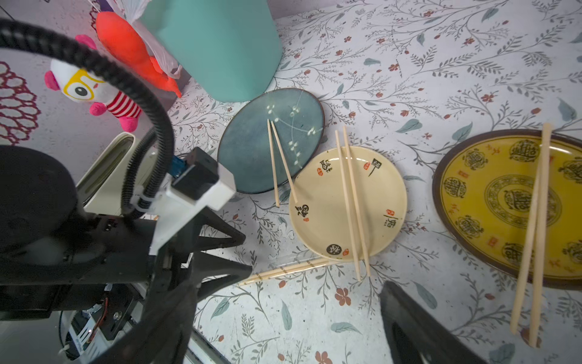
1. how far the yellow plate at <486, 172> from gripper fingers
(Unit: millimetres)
About 267 mm
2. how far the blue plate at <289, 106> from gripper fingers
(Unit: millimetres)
About 351 mm
